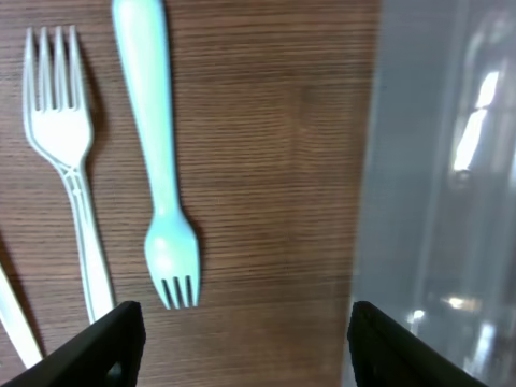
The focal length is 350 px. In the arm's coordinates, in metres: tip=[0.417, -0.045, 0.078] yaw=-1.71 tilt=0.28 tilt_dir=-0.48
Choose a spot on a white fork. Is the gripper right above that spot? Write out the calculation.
White fork: pixel (57, 122)
Going straight down, the gripper lands at: (231, 225)
Offset right in the picture ≈ -0.079 m
Offset up in the picture ≈ 0.054 m
Picture right, in the arm's axes = (cos(yaw), sin(yaw)) = (cos(-1.71), sin(-1.71)) = (-0.139, -0.990)
Picture up, in the arm's axes = (-sin(yaw), cos(yaw)) = (0.990, -0.139)
Move = offset right * picture right + offset up * picture up = -0.079 * (-0.139, -0.990) + 0.054 * (0.990, -0.139) = (0.064, 0.071) m
Goal = tip + move = (0.417, -0.045) + (0.064, 0.071) = (0.481, 0.026) m
Distance to move = sqrt(0.064^2 + 0.071^2) = 0.096 m
Lined up (within 0.02 m)? 0.096 >= 0.02, so no
